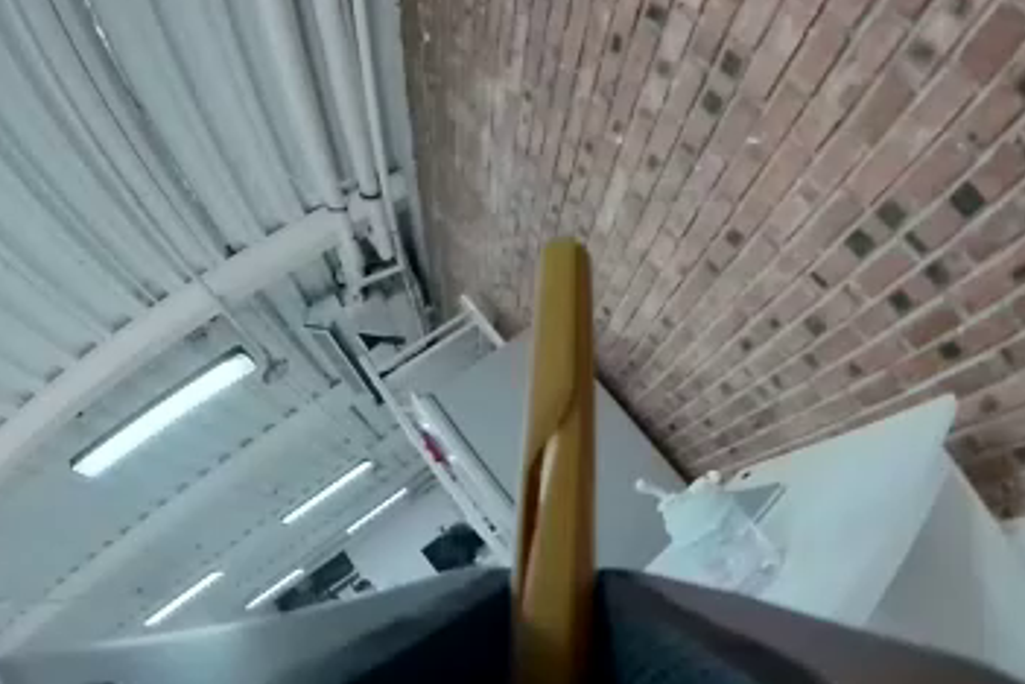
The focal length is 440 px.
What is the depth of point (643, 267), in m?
1.144
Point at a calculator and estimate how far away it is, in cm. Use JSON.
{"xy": [553, 469], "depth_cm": 10.9}
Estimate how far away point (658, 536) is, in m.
1.368
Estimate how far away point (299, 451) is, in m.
3.836
